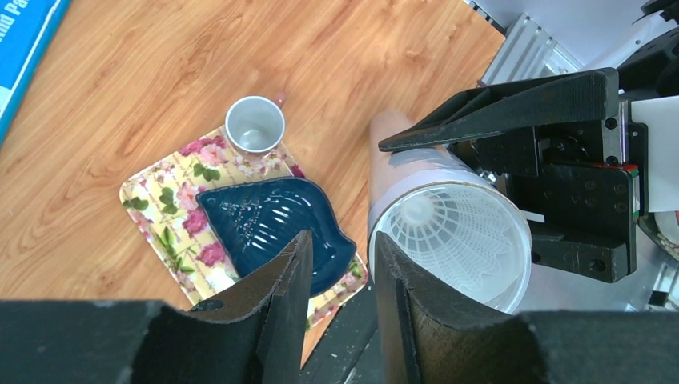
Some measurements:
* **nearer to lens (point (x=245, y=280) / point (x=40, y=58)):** point (x=245, y=280)
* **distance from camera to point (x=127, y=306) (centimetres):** 3
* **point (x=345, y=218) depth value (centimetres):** 52
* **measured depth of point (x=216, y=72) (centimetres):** 49
